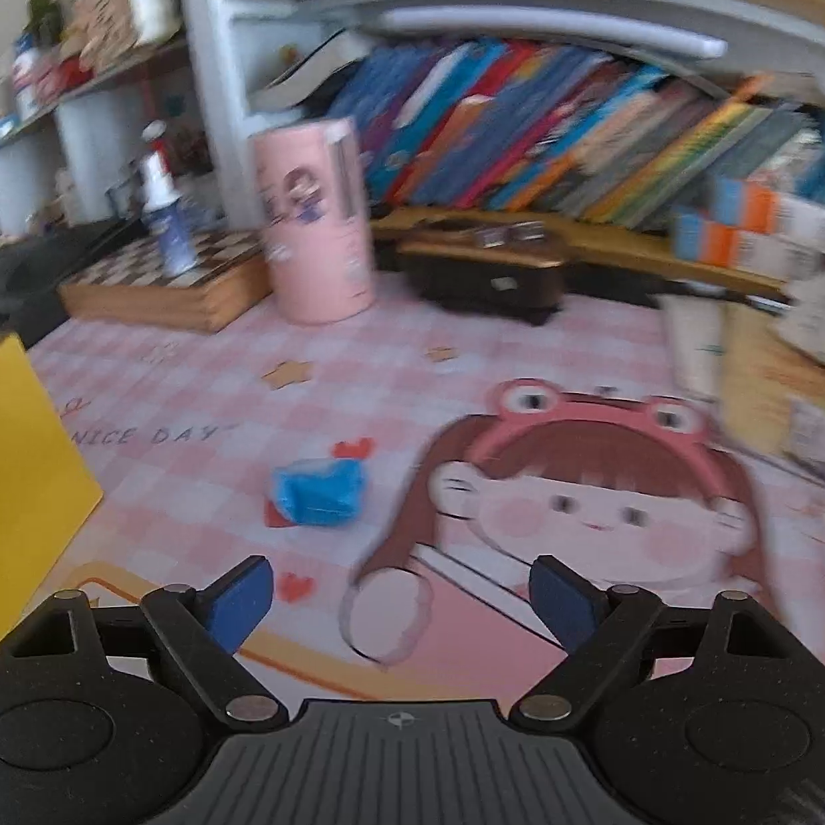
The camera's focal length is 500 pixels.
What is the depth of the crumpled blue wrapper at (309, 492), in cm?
23.4
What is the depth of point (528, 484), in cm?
24.2
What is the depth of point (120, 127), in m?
0.632
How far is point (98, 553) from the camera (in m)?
0.231
